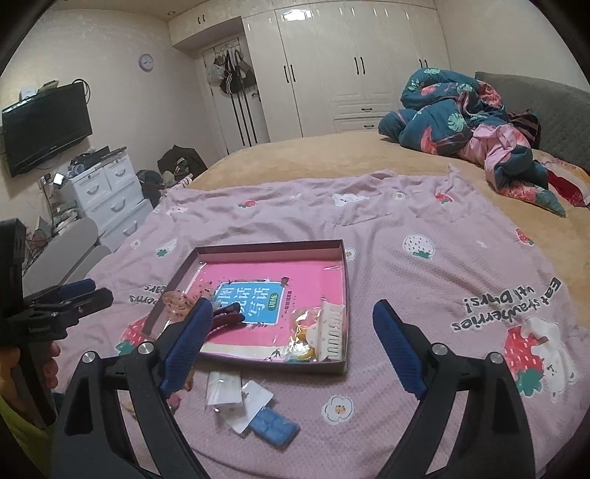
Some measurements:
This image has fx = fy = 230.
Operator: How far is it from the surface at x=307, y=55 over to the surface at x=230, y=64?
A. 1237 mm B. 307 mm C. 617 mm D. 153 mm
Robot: A
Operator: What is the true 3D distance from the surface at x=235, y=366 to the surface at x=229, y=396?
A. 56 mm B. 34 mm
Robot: A
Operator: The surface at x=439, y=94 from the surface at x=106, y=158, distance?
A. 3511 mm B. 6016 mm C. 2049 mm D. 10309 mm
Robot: C
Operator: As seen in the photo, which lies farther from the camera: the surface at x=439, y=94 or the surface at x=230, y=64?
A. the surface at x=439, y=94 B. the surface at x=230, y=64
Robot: B
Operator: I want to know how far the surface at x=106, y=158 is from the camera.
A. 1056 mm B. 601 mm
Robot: A
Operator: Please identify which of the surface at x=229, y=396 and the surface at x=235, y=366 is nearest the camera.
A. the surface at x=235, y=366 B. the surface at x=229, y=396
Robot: B
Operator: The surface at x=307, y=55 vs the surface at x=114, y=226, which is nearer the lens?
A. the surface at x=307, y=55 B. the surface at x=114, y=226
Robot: B
